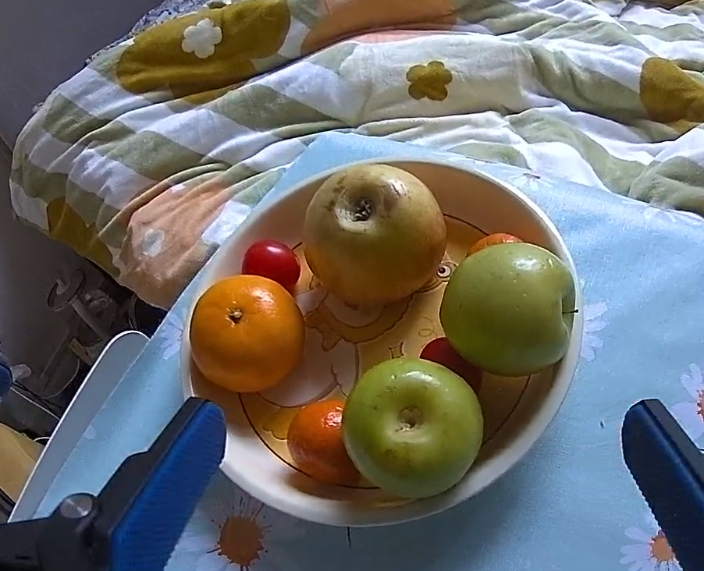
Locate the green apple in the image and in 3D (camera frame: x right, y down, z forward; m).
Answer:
[412, 427], at (0.020, 0.048, 0.158)

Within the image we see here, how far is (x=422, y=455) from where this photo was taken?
15.3 cm

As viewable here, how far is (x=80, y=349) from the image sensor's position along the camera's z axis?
1174 millimetres

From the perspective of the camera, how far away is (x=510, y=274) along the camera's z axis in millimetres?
171

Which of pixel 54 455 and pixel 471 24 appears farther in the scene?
pixel 471 24

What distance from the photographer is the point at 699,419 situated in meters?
0.176

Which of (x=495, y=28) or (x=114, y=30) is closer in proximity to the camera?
(x=495, y=28)

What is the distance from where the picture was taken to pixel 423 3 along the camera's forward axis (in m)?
0.702

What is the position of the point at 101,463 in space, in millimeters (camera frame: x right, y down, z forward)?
(-162, 112, 260)

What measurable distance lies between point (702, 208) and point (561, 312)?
1.105 feet

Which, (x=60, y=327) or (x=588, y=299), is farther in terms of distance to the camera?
(x=60, y=327)

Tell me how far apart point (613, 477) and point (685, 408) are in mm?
50

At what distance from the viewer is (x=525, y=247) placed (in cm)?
17.9

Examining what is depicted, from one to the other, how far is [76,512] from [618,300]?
24.6cm

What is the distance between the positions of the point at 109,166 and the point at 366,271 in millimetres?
699

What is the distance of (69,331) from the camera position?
119.2cm

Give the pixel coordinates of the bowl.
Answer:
[542,236]

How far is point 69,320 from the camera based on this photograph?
1182mm

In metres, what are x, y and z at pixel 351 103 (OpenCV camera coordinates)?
(-0.006, -0.268, 0.674)
